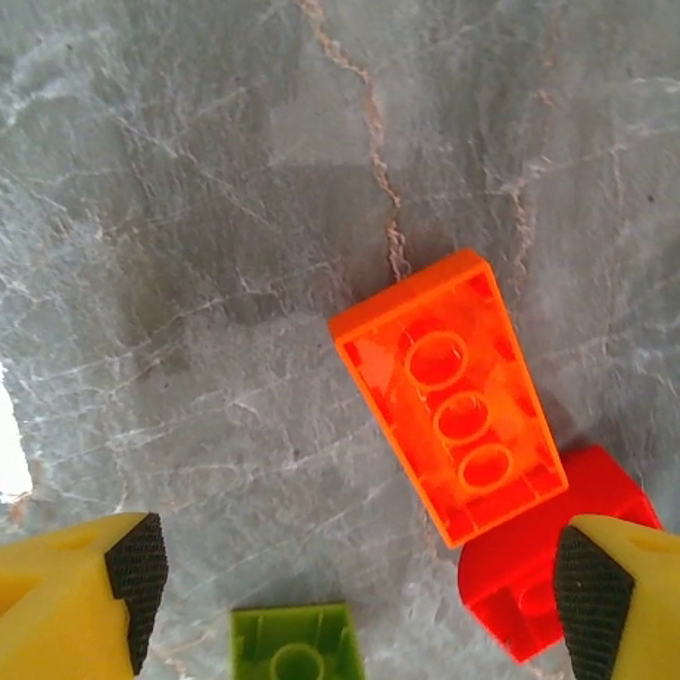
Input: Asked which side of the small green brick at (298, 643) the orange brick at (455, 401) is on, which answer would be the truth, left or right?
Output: right
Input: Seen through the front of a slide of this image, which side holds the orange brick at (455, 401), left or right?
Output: right
